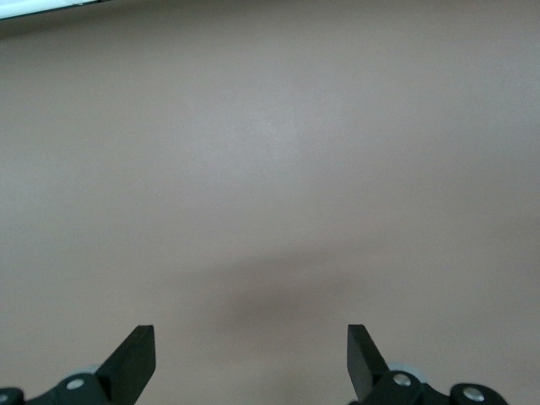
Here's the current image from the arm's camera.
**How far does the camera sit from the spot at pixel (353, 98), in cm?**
59.0

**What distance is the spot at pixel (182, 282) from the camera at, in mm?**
621

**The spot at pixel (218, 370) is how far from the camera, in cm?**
63.5

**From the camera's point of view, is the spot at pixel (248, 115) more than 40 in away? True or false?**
false

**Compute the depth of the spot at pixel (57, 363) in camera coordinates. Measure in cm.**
63.7

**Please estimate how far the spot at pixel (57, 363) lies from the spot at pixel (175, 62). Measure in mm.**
623

